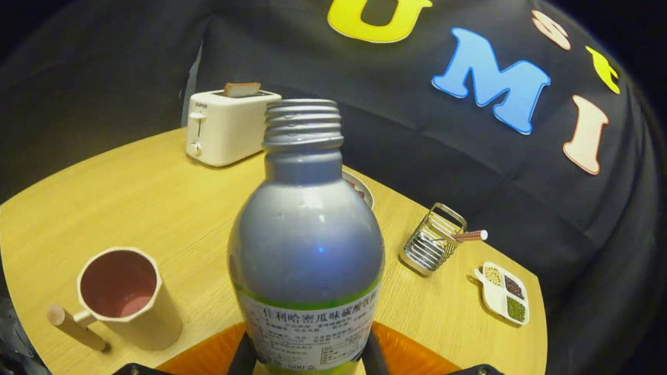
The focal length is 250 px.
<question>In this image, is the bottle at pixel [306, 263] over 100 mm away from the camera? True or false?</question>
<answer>false</answer>
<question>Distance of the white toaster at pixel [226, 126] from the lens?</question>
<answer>473 mm</answer>
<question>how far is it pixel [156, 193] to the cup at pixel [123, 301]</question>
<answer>303 mm</answer>
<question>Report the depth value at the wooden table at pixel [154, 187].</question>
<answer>431 mm</answer>
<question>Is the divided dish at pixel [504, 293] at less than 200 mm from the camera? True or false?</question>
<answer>false</answer>
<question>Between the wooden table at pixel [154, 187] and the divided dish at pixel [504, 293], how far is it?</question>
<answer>760 mm</answer>
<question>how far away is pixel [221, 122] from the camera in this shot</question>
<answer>461 mm</answer>
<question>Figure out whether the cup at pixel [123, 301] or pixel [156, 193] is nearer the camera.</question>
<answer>the cup at pixel [123, 301]</answer>
